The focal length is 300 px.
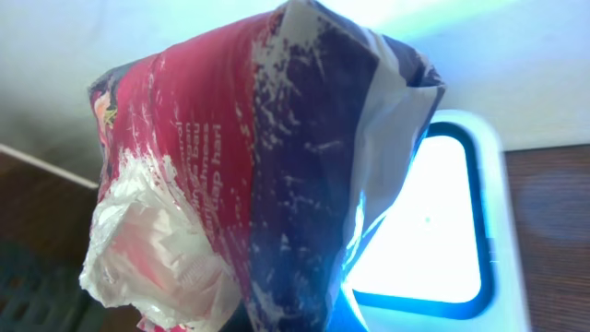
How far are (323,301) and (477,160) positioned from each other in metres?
0.111

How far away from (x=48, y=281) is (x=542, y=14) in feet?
1.767

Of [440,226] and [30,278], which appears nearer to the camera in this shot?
[440,226]

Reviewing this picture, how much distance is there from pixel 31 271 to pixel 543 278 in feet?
1.691

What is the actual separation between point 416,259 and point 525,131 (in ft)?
0.396

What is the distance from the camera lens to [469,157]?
0.451 ft

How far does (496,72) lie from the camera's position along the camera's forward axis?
157mm

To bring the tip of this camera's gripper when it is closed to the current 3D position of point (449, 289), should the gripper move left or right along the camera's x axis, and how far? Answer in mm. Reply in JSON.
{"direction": "right", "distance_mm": 67}

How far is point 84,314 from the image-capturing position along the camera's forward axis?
16.29 inches

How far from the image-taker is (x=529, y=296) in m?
0.162

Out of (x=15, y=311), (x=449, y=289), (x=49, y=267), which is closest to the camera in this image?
(x=449, y=289)

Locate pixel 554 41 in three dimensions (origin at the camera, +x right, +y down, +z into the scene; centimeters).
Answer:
(12.0, -5.7, 13.5)

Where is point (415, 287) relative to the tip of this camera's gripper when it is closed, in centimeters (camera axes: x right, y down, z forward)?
(5.6, 2.1, 4.1)

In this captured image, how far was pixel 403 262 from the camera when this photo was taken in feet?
0.464

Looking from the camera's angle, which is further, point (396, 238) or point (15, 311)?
point (15, 311)

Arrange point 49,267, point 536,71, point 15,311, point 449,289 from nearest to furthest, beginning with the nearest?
1. point 449,289
2. point 536,71
3. point 15,311
4. point 49,267

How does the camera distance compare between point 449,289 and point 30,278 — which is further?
point 30,278

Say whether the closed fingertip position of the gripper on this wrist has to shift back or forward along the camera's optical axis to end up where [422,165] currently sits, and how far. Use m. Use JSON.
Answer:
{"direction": "forward", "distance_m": 0.055}

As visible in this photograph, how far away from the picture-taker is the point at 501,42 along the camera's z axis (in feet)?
0.469

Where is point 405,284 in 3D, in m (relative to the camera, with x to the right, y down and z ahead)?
(0.052, 0.056, 0.138)

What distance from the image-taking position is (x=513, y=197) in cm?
18.9

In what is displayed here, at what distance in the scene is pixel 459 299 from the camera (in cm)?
12.4

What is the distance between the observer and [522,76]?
155 millimetres

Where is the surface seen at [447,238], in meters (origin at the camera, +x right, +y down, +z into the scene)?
(0.069, 0.033, 0.133)

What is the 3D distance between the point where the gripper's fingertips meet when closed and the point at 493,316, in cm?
8.5

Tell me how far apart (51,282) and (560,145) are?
548 mm

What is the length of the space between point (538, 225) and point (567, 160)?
0.046 metres
